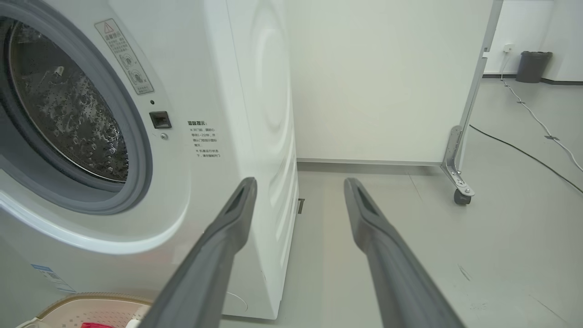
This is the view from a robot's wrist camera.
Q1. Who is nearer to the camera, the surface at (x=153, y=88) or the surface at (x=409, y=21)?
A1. In the depth comparison of the surface at (x=153, y=88) and the surface at (x=409, y=21), the closer one is the surface at (x=153, y=88).

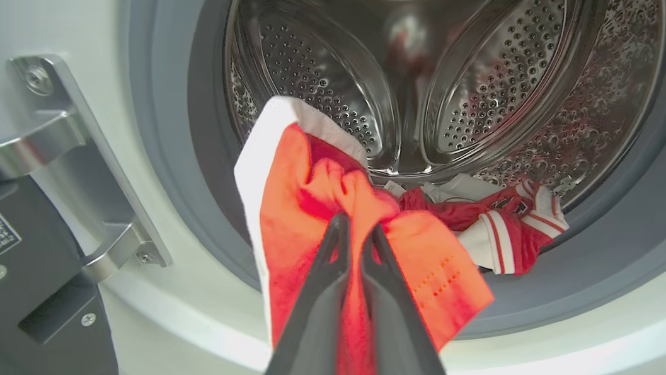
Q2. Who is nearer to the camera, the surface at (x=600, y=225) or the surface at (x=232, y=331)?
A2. In the depth comparison of the surface at (x=600, y=225) and the surface at (x=232, y=331), the closer one is the surface at (x=600, y=225).

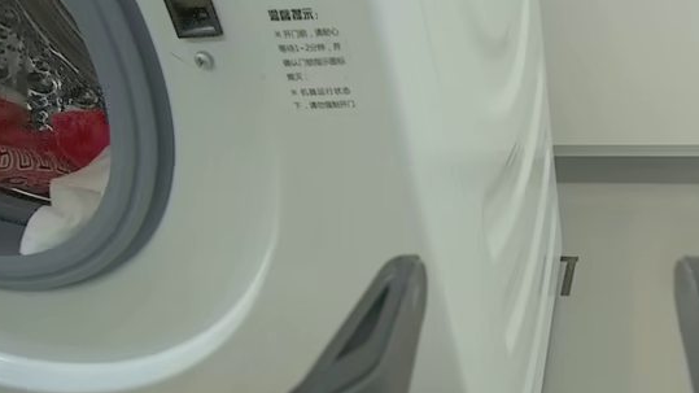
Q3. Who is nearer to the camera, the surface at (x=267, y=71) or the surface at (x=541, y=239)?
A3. In the depth comparison of the surface at (x=267, y=71) and the surface at (x=541, y=239), the closer one is the surface at (x=267, y=71).

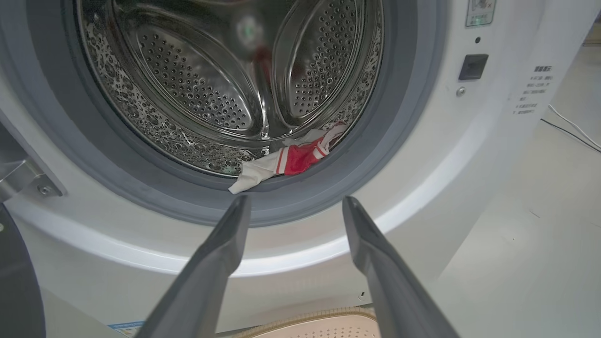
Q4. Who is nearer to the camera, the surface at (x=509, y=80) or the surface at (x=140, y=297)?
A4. In the depth comparison of the surface at (x=509, y=80) and the surface at (x=140, y=297), the closer one is the surface at (x=509, y=80).

